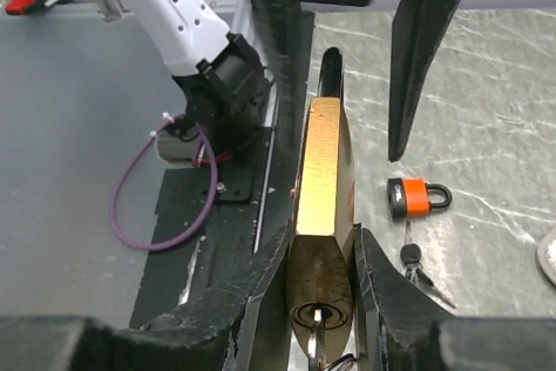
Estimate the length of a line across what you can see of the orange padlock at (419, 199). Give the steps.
True span ≈ 4.3 cm
Edge pixels: (419, 179), (419, 215)
Span in the image = 215 - 179 = 36 px
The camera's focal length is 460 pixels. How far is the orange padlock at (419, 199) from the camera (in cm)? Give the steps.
Distance from the camera = focal length × true span / span in the image = 460 × 4.3 / 36 = 54.9 cm
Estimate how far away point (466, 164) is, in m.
0.56
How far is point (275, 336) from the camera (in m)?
0.11
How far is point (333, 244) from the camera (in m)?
0.11
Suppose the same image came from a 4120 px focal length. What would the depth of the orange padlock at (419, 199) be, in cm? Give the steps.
Distance from the camera = focal length × true span / span in the image = 4120 × 4.3 / 36 = 492.1 cm
